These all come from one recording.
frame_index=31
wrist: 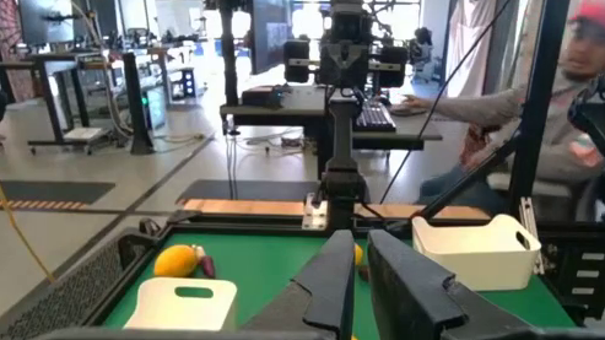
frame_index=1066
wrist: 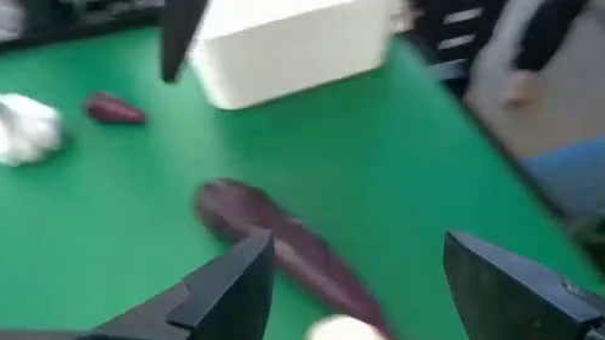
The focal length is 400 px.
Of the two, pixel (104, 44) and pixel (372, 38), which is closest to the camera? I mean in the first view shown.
pixel (372, 38)

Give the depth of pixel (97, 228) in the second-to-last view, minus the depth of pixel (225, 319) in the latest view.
8.1 ft

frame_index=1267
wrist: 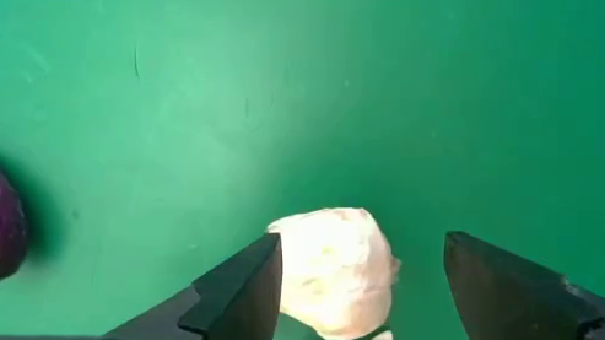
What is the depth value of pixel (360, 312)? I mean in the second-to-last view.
roughly 0.7 ft

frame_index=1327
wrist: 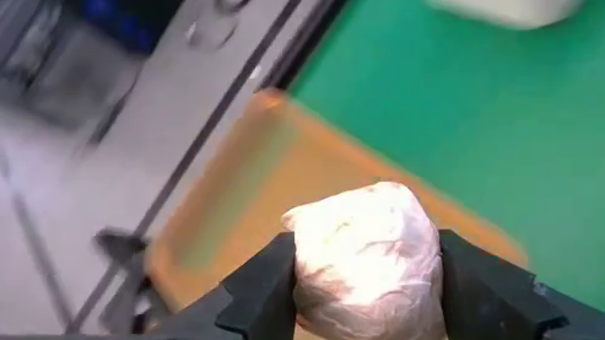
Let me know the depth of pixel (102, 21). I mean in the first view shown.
roughly 13.4 ft

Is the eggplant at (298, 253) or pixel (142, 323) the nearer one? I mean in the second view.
pixel (142, 323)

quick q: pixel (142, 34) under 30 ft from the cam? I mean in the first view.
yes

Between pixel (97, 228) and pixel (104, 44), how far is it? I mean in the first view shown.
roughly 7.3 ft

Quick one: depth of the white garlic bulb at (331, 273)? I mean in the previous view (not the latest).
roughly 0.4 ft

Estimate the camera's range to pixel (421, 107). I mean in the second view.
roughly 1.2 ft

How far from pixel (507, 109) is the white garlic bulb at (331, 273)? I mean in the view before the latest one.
roughly 0.3 ft

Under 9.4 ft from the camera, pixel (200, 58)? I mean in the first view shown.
no

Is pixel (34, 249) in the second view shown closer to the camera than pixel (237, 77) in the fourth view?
yes

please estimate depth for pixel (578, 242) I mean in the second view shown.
roughly 0.8 ft

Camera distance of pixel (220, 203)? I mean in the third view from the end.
roughly 0.9 ft

